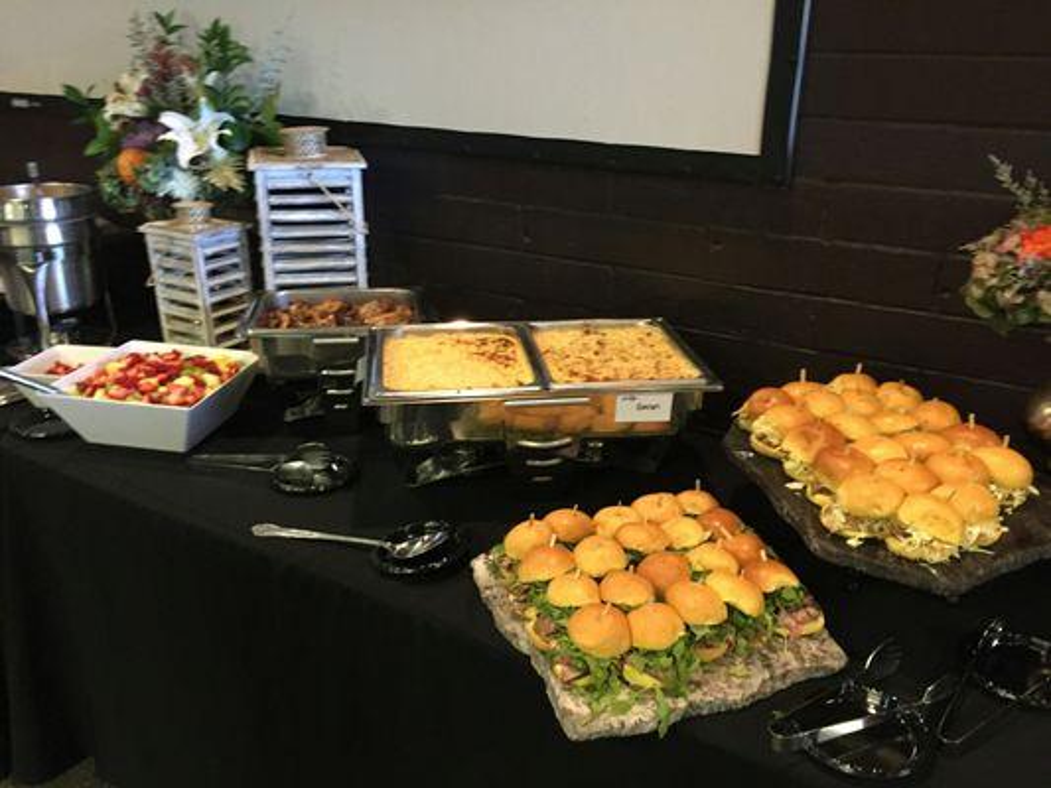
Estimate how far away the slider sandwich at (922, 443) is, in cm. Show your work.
Edges: (893, 438), (951, 447)
Physical span across the line of sight ≈ 7.4 cm
Span in the image = √((951 − 893)² + (447 − 438)²) = 59 px
Focal length ≈ 880 px
Depth = focal length × physical span / span in the image = 880 × 7.4 / 59 = 110.4 cm
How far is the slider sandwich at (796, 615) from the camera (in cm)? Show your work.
Edges: (758, 559), (811, 635)
Physical span across the line of sight ≈ 10.1 cm
Span in the image = √((811 − 758)² + (635 − 559)²) = 93 px
Depth = focal length × physical span / span in the image = 880 × 10.1 / 93 = 95.6 cm
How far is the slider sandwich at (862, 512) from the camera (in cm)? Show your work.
Edges: (893, 481), (847, 543)
Physical span across the line of sight ≈ 8.8 cm
Span in the image = √((893 − 847)² + (543 − 481)²) = 77 px
Depth = focal length × physical span / span in the image = 880 × 8.8 / 77 = 100.6 cm
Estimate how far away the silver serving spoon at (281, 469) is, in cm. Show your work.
Edges: (192, 460), (350, 460)
Physical span across the line of sight ≈ 24.0 cm
Span in the image = 350 − 192 = 158 px
Depth = focal length × physical span / span in the image = 880 × 24.0 / 158 = 133.7 cm
